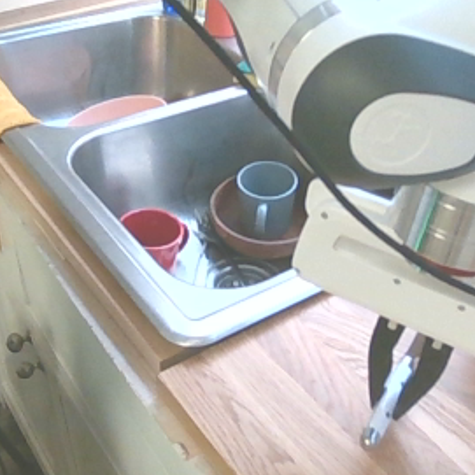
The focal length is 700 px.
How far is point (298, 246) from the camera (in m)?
0.500
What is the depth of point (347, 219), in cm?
46.7
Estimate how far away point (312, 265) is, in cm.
50.1
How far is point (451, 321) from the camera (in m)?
0.459
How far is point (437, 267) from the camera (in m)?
0.431
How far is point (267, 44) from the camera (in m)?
0.389
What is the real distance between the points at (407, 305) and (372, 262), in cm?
3.8
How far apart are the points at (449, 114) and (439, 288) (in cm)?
16.1
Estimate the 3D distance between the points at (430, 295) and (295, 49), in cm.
20.2
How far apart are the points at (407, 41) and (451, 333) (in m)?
0.222
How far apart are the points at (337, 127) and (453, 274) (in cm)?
15.3
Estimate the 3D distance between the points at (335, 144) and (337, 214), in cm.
13.7
